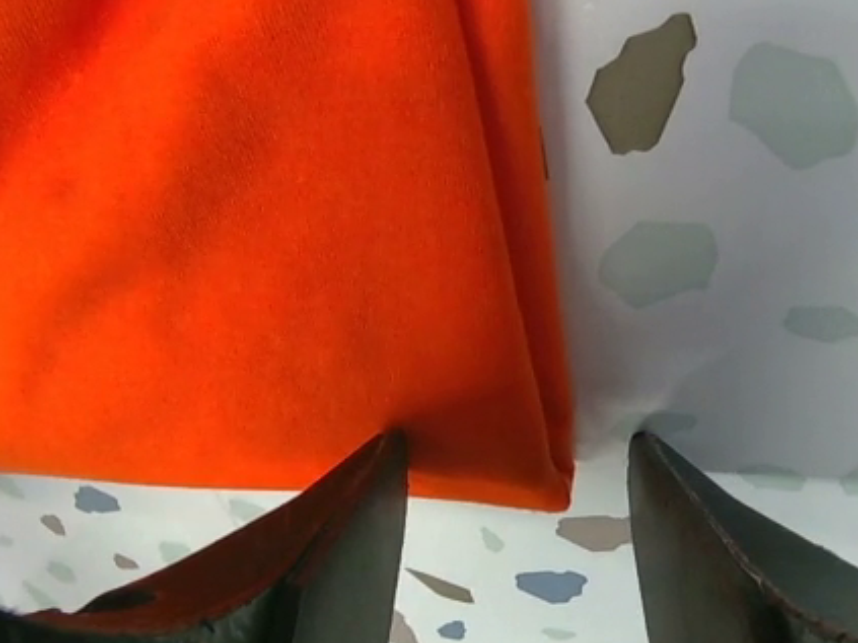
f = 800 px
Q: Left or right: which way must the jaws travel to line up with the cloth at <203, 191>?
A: left
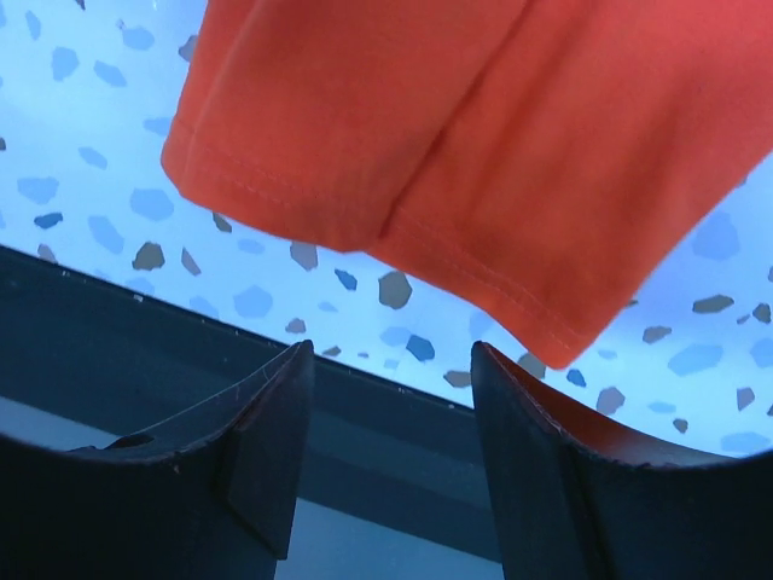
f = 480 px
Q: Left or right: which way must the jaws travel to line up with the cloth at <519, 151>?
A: right
